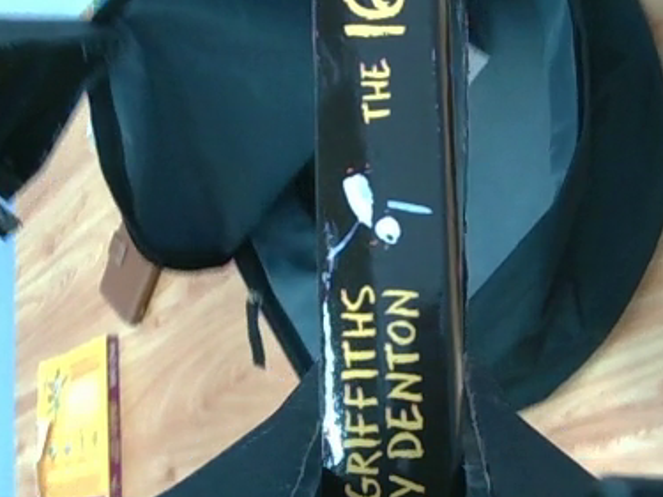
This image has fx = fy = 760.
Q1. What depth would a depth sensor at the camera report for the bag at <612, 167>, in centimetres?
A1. about 34.6 centimetres

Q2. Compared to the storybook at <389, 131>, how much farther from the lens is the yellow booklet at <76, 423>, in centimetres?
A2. about 68.4 centimetres

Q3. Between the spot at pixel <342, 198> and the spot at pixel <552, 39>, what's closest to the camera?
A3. the spot at pixel <342, 198>

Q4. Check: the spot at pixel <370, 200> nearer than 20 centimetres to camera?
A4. yep

